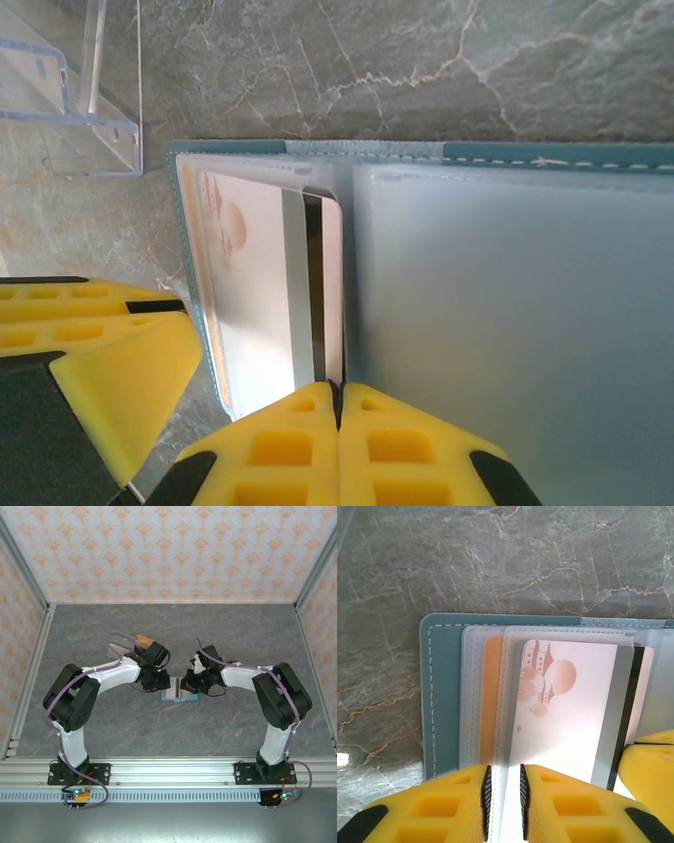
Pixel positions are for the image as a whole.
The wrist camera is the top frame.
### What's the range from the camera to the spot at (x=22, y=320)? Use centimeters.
It's roughly 10.8 cm from the lens.

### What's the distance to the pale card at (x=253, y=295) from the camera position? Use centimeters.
I'd say 11.2 cm.

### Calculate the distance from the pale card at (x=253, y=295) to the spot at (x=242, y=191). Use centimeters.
About 2.9 cm apart.

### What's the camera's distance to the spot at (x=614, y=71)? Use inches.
Approximately 2.2 in.

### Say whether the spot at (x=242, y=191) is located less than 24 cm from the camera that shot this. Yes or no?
yes

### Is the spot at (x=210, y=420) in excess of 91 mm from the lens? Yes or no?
yes

